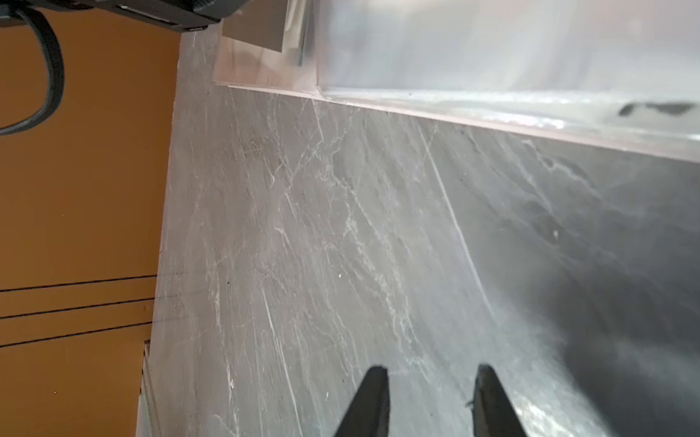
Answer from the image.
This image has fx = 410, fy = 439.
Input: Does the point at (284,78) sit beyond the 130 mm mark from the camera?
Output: yep
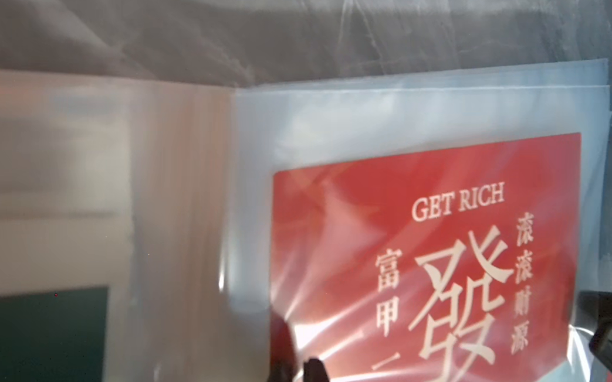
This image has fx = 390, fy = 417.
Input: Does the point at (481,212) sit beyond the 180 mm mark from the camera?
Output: nope
